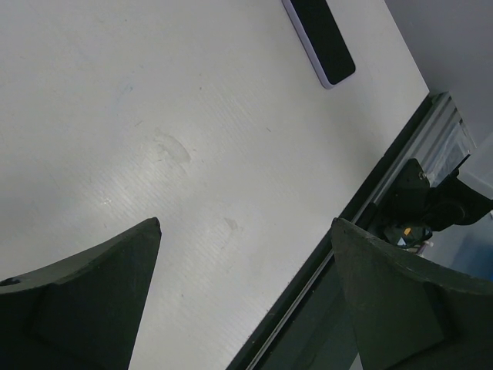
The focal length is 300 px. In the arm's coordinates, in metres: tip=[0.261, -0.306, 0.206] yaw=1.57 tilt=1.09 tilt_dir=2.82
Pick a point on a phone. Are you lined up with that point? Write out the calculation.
Phone: pixel (312, 18)
Where the gripper would land if lowered vertically: (151, 224)
Offset right in the image ≈ 0.209 m
Offset up in the image ≈ 0.293 m
Image right, in the arm's axes = (cos(yaw), sin(yaw)) = (cos(1.57), sin(1.57)) = (0.001, 1.000)
Image up, in the arm's axes = (-sin(yaw), cos(yaw)) = (-1.000, 0.001)
Move = offset right · image right + offset up · image up = 0.209 · (0.001, 1.000) + 0.293 · (-1.000, 0.001) = (-0.293, 0.209) m
Goal = tip + move = (0.261, -0.306) + (-0.293, 0.209) = (-0.032, -0.097) m
Length of the move = √((-0.293)² + 0.209²) = 0.360 m
Lined up (within 0.02 m)? 0.360 ≥ 0.02, so no
